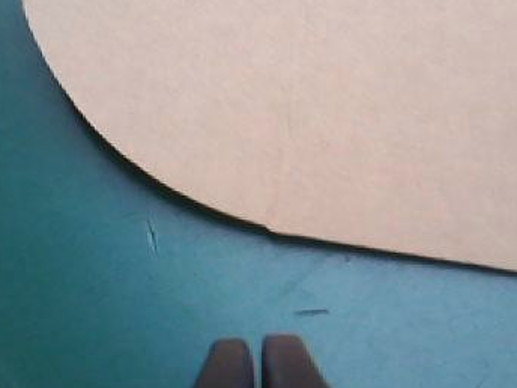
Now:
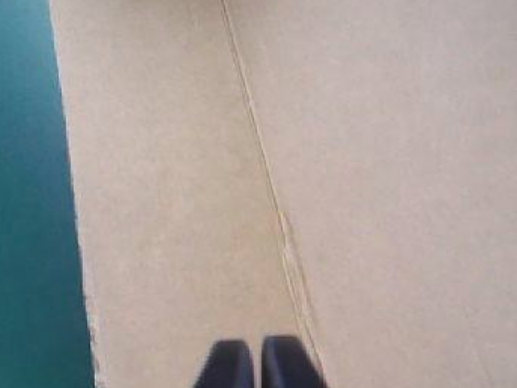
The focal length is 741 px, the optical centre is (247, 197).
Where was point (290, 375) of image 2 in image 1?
on the gripper
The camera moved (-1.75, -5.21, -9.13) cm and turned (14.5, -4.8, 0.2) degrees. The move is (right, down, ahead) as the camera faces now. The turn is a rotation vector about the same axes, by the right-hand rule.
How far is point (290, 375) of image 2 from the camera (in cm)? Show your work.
Match in image 1: it moves with the camera, so can't triangulate
Depth ≈ 10.2 cm
